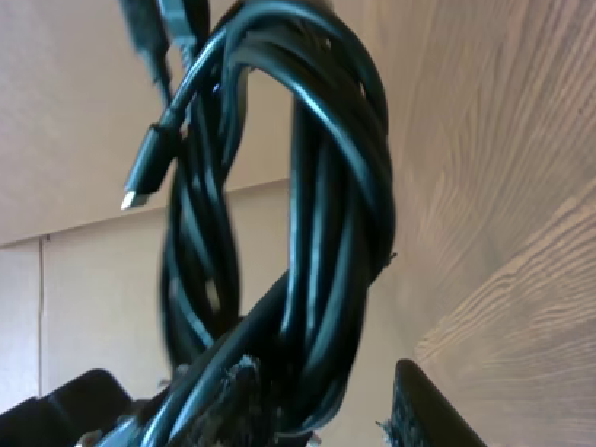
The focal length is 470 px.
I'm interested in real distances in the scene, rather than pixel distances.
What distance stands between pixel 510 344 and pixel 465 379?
19.7 cm

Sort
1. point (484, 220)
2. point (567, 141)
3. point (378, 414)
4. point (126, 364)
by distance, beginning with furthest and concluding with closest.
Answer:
point (126, 364) → point (378, 414) → point (484, 220) → point (567, 141)

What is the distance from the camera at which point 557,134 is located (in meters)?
0.29

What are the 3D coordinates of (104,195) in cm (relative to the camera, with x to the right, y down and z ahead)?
(-33.8, -5.0, 86.2)

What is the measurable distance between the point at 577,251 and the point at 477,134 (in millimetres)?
134

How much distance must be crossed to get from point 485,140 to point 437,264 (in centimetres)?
24.9

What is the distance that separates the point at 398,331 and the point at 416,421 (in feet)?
2.92

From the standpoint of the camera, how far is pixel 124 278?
39.92 inches

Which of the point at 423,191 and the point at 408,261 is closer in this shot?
the point at 423,191

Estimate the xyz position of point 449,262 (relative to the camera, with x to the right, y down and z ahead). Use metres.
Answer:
(0.181, 0.047, 0.551)

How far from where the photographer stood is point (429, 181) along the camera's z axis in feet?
1.76

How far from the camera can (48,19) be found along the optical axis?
0.52m

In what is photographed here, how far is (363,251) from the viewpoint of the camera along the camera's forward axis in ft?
0.33

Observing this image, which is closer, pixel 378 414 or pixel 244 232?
pixel 378 414

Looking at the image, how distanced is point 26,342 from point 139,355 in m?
0.23

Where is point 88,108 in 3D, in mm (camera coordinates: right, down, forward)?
(-280, -155, 655)

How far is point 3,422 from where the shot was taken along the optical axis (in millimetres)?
166

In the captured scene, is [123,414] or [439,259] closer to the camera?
[123,414]

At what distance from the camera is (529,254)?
364mm

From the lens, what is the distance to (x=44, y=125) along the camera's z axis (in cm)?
66.7

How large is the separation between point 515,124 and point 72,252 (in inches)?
37.96

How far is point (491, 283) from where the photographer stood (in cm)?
45.3

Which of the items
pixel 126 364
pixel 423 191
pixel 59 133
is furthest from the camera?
pixel 126 364
